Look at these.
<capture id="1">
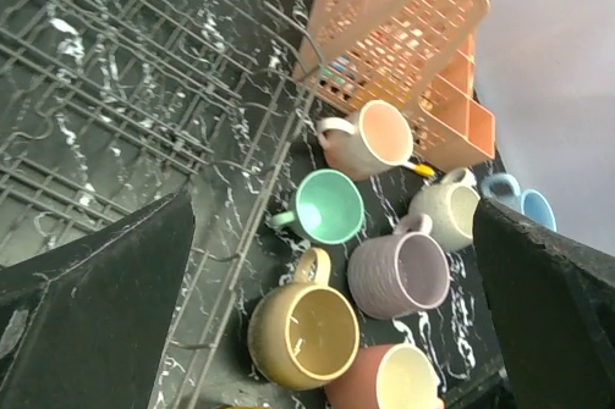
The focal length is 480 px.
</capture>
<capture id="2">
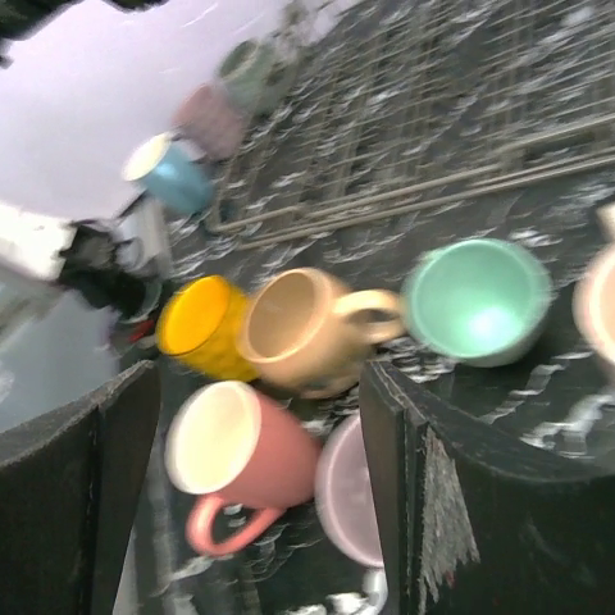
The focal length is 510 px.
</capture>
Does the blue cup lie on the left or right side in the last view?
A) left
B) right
A
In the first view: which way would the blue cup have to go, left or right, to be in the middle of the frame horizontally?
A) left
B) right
A
